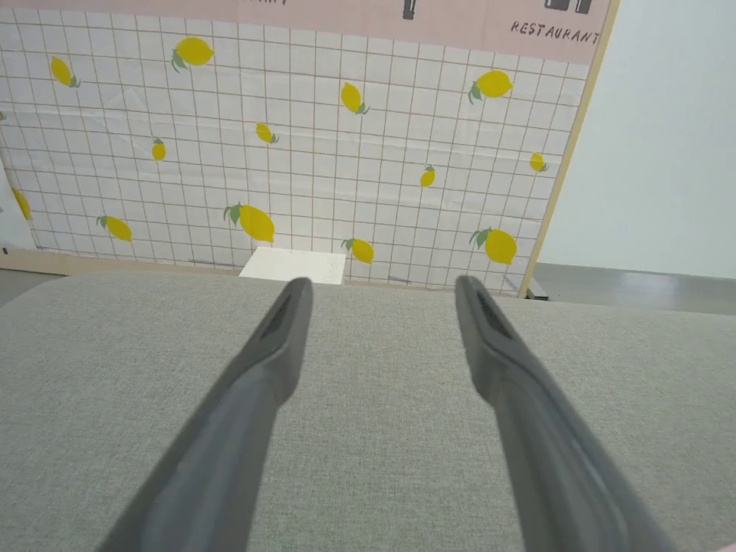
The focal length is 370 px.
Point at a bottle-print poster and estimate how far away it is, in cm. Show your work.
Position in the image: (228, 127)
Edges: (0, 147), (564, 147)
Size in pixels = 564 - 0 = 564 px
Real size ≈ 123.5 cm
Distance = focal length · real size / size in pixels = 370 · 123.5 / 564 = 81.0 cm
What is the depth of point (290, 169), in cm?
81.9
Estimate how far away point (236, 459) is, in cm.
6.2
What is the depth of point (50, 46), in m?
0.70
